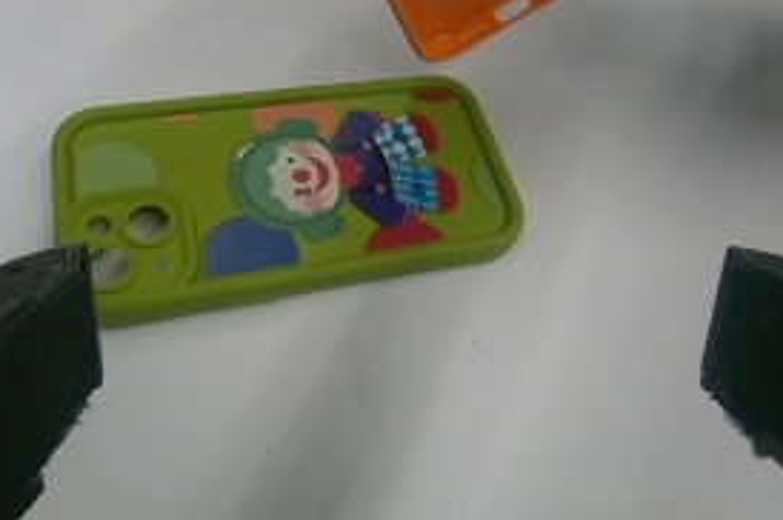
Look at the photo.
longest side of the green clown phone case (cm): 15.0
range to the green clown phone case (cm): 20.3
